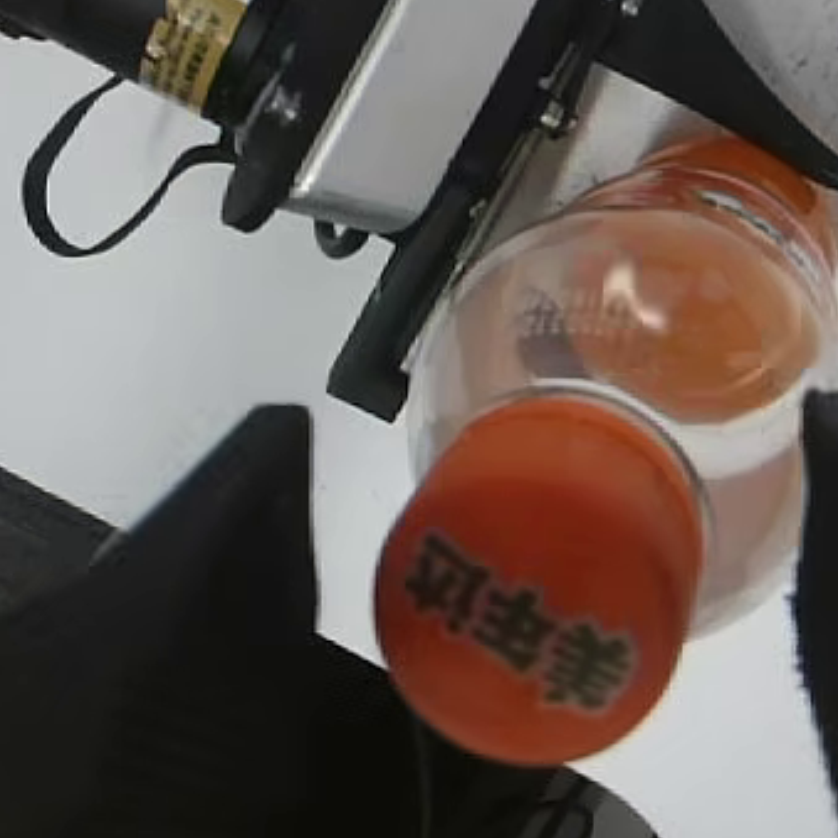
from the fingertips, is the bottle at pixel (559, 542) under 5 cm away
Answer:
Yes.
